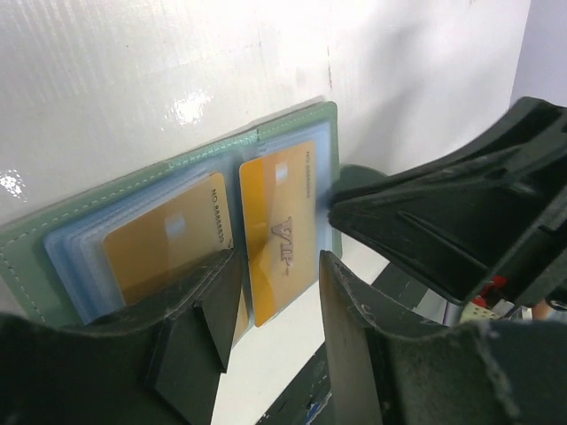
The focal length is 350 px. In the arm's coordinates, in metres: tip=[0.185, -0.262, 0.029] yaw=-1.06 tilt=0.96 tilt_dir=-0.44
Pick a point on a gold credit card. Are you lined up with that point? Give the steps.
Gold credit card: at (276, 181)
Spot straight below the gripper: (242, 234)
Offset right in the image ≈ 0.022 m
Offset up in the image ≈ 0.021 m
Image right, in the arm's axes = (cos(yaw), sin(yaw)) = (cos(-1.06), sin(-1.06)) = (0.489, -0.872)
Image up, in the arm's axes = (-sin(yaw), cos(yaw)) = (0.872, 0.489)
Move = offset right * image right + offset up * image up = 0.022 * (0.489, -0.872) + 0.021 * (0.872, 0.489) = (0.029, -0.009) m
Goal = tip + move = (0.185, -0.262) + (0.029, -0.009) = (0.214, -0.271) m
Distance to move = sqrt(0.029^2 + (-0.009)^2) = 0.030 m
Lined up (within 0.02 m)? 0.030 >= 0.02, so no
